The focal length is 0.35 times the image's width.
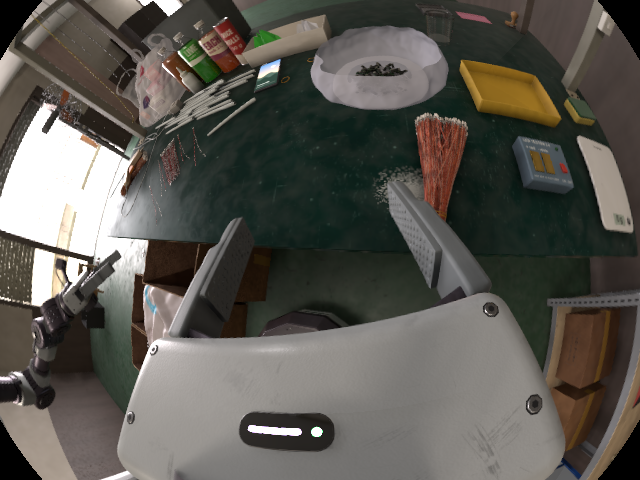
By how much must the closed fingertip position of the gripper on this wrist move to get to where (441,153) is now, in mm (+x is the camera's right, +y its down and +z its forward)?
(201, -124, 160)

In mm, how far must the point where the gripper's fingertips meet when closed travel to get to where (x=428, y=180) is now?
230

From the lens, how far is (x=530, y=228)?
0.796 feet

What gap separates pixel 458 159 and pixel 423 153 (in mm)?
56

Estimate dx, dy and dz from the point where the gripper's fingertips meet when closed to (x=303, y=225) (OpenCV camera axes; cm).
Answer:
(-2.5, -0.6, 21.7)

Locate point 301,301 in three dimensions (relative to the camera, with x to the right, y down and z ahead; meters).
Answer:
(-0.095, 0.317, 1.109)

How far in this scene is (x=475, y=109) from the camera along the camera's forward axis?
1.021 ft

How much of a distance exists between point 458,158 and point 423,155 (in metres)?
0.056

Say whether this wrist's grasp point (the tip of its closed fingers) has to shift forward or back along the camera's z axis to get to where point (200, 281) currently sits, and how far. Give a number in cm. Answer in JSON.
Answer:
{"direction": "back", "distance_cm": 5.1}

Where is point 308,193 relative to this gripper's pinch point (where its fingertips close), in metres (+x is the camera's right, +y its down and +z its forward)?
(-0.017, -0.062, 0.228)

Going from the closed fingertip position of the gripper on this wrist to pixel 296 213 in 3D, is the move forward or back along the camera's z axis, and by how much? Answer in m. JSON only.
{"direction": "forward", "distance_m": 0.226}

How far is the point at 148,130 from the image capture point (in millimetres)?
735

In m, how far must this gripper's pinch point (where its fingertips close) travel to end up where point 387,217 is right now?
0.207

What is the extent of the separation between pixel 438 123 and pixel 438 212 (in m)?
0.156

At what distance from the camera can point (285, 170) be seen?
40.0 cm

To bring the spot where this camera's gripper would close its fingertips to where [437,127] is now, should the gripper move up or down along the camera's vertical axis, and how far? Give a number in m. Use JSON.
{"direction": "up", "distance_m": 0.154}

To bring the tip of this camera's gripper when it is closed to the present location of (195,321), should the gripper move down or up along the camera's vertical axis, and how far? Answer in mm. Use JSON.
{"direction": "down", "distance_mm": 53}

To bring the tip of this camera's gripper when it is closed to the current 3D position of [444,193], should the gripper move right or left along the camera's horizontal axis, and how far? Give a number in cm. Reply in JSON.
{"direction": "right", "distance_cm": 18.2}

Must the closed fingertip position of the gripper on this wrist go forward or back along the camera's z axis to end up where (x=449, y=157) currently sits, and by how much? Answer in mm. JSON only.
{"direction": "forward", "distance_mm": 133}

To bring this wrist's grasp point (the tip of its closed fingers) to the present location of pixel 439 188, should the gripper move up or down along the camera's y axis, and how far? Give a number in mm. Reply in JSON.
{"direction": "up", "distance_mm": 57}
